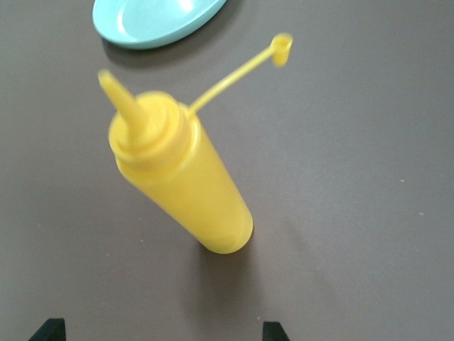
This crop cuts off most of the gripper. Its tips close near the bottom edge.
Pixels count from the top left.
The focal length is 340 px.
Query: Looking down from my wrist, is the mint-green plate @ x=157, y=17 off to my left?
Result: yes
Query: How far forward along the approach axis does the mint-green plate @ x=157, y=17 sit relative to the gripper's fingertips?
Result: About 286 mm along the axis.
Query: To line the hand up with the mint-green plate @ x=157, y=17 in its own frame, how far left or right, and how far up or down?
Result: Move the gripper 27 mm to the left and 264 mm up.
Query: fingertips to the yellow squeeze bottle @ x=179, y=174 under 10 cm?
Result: yes
